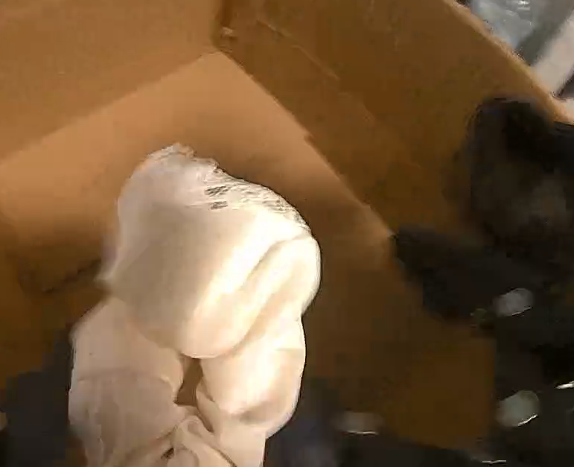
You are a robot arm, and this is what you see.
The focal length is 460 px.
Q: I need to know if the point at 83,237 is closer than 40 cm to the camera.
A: yes
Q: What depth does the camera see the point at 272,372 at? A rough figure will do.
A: 10 cm.
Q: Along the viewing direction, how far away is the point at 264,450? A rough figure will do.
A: The depth is 9 cm.
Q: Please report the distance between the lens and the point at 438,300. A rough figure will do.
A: About 13 cm from the camera.
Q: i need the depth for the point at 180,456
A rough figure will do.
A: The point at 180,456 sits about 9 cm away.
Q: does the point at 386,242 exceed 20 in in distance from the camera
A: no
